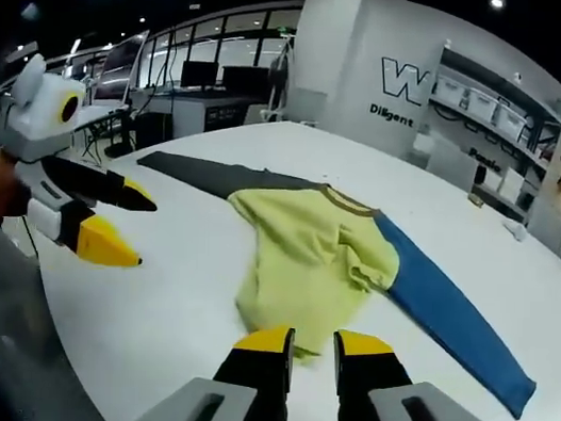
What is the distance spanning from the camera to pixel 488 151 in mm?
1658

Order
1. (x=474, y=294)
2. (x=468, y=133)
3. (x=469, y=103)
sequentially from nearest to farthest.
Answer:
(x=474, y=294), (x=469, y=103), (x=468, y=133)

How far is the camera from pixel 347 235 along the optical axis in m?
0.294

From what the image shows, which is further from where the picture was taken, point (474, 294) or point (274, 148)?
point (274, 148)

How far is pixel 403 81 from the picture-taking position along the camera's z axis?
6.396 feet

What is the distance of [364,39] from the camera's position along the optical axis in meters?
1.954

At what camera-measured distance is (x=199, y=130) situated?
2.065 meters

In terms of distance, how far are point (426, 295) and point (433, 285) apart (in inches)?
1.33

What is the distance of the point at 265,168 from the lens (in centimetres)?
49.3

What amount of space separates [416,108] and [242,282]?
264.2 centimetres

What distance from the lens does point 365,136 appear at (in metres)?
2.447

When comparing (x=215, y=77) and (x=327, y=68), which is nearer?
(x=327, y=68)

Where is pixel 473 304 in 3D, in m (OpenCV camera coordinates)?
(0.300, 0.143, 0.233)

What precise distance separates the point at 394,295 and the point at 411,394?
232 mm

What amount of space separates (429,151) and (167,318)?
206.1 cm

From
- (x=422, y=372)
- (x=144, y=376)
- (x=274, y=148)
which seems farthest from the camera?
(x=274, y=148)

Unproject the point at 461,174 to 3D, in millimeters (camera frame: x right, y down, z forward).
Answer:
(1441, -330, 1372)

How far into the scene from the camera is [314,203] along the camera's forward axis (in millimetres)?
392

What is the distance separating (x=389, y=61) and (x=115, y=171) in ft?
8.924

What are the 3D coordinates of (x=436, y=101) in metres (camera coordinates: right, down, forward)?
(1.310, -0.988, 1.438)

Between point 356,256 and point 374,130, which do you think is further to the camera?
point 374,130

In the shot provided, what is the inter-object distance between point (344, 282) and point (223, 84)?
3843 millimetres

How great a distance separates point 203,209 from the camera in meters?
0.349
